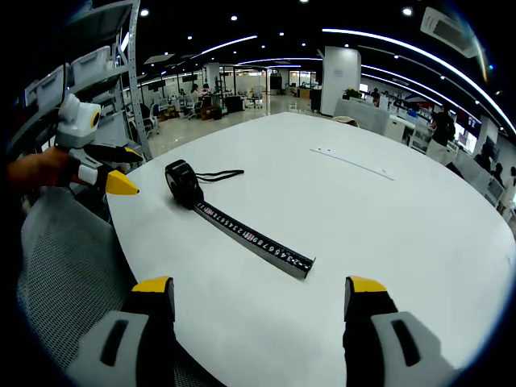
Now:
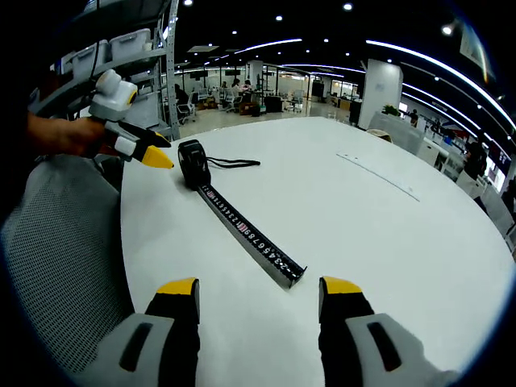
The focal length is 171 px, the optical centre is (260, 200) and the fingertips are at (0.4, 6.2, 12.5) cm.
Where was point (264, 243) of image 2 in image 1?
[273, 245]
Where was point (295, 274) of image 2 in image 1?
[307, 266]
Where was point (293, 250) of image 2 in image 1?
[297, 246]
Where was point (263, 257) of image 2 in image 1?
[276, 258]
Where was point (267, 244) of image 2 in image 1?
[276, 246]
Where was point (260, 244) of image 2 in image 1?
[270, 248]
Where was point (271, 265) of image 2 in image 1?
[285, 263]
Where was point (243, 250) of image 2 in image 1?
[256, 256]
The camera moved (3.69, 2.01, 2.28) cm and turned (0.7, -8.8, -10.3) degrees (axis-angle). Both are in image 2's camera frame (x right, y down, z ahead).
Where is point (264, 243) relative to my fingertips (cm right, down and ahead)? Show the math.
In image 1: (273, 245)
Lens distortion: small
Corrected for the turn = (273, 245) rotated by (-0.7, 8.8, 10.3) degrees = (291, 252)
Parallax in x = 291 - 264 = 27 px
Pixels from centre = 291 - 260 = 31 px
Depth = (focal length · move right - pixels from centre · move ahead) / parallax = (171 · 3.69 - 31 · 2.28) / 27 = (630.99 - 70.68) / 27 = 560.31 / 27 = 20.8 cm
Right of the camera = (x - centre x) · depth / focal length = (264 - 260) · 20.8 / 171 = 0.5 cm
Down from the camera = (y - centre y) · depth / focal length = (243 - 200) · 20.8 / 171 = 5.2 cm
Offset = (right, down, depth) - fingertips = (0.5, 5.2, 20.8) - (0.4, 6.2, 12.5) = (0.1, -1.0, 8.3) cm
If I closed now, would that point be between the fingertips? no
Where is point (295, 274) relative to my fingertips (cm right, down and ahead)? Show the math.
In image 1: (307, 266)
Lens distortion: small
Corrected for the turn = (307, 266) rotated by (-0.7, 8.8, 10.3) degrees = (323, 282)
Parallax in x = 323 - 295 = 28 px
Pixels from centre = 323 - 260 = 63 px
Depth = (focal length · move right - pixels from centre · move ahead) / parallax = (171 · 3.69 - 63 · 2.28) / 28 = (630.99 - 143.64) / 28 = 487.35 / 28 = 17.4 cm
Right of the camera ≈ 3.8 cm
Down from the camera ≈ 8.3 cm
Offset = (right, down, depth) - fingertips = (3.8, 8.3, 17.4) - (0.4, 6.2, 12.5) = (3.4, 2.1, 4.9) cm
If I closed now, would that point be between the fingertips? no
